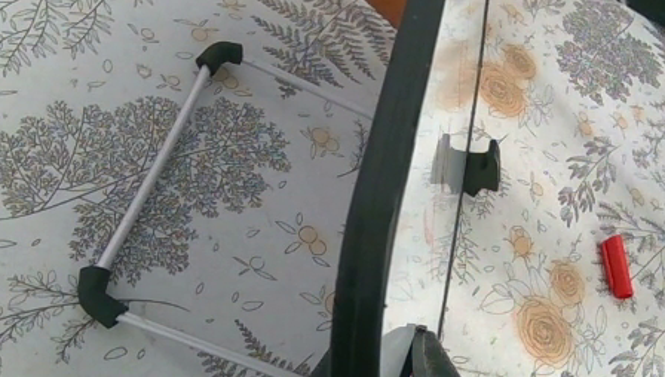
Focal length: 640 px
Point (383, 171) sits 0.08 m from the camera.
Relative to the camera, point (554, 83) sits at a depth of 0.46 m.
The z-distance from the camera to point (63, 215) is 0.27 m.
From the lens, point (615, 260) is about 0.39 m away.
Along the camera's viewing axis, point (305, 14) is 0.39 m out.
